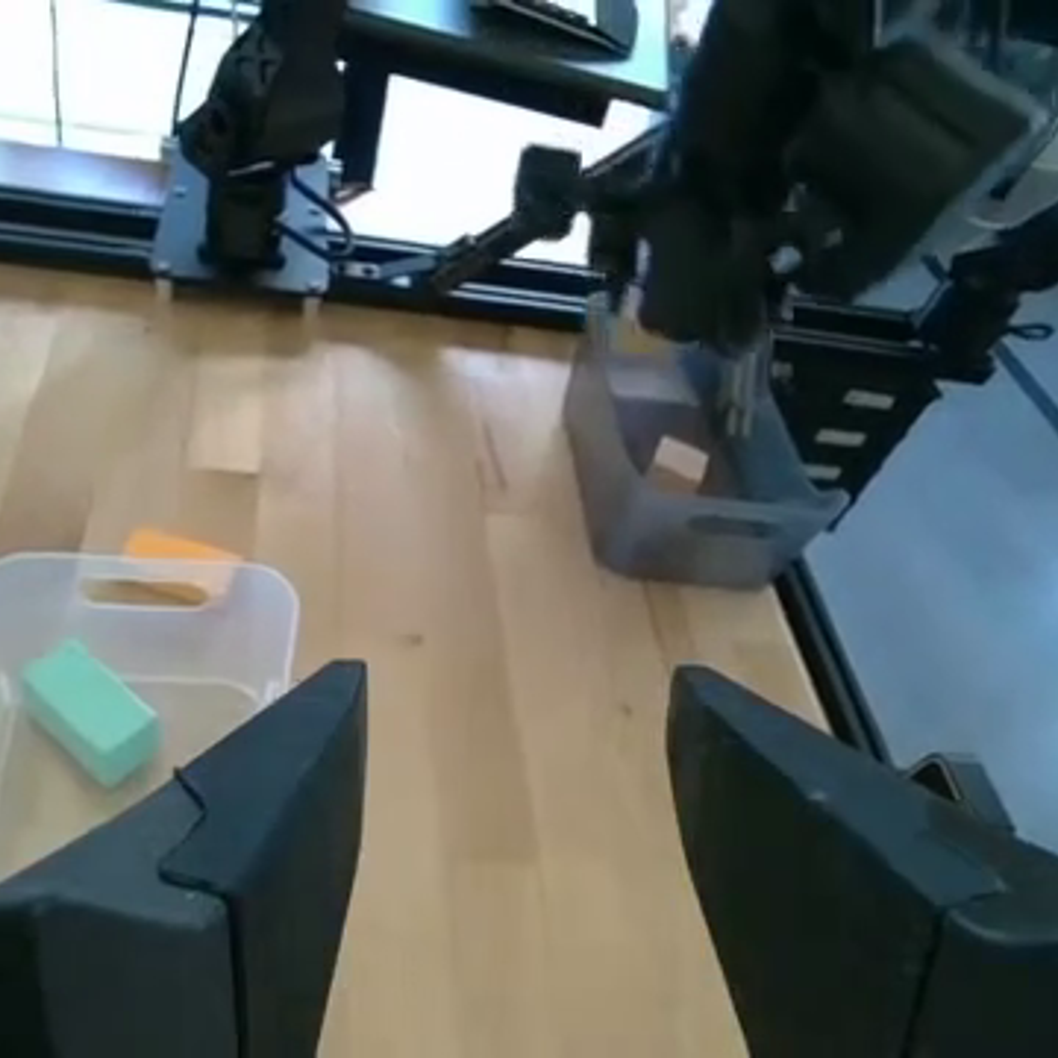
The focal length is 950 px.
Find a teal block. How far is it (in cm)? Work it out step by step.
Position in the image: (86, 706)
Edge pixels: (40, 661), (141, 763)
Span in pixels = √((141 - 40)² + (763 - 661)²) = 144 px
True span ≈ 6.6 cm
Distance = focal length × true span / span in pixels = 950 × 6.6 / 144 = 43.5 cm
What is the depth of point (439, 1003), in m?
0.404
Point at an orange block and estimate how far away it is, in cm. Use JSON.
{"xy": [186, 592], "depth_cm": 45.4}
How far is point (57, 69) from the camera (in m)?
2.313
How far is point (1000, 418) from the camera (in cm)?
254.5
